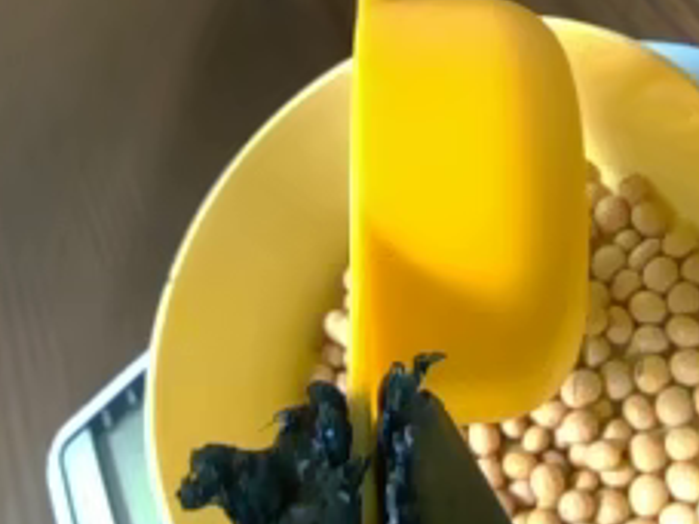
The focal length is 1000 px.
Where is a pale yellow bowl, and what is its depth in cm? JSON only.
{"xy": [262, 262], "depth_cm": 20.9}
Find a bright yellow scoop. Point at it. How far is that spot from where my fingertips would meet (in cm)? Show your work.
Where the fingertips would meet: at (334, 488), depth: about 9.5 cm
Bright yellow scoop: at (464, 237), depth: about 12.6 cm
Forward = object depth - fingertip depth = 12.6 - 9.5 = 3.1 cm
Right of the fingertips: about 1.6 cm
Down from the fingertips: about -2.0 cm
Total distance = sqrt(forward^2 + right^2 + down^2) = sqrt(3.1^2 + 1.6^2 + (-2.0)^2) = 4.0 cm
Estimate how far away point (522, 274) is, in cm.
12.7
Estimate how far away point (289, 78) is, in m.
0.332
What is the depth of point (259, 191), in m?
0.208
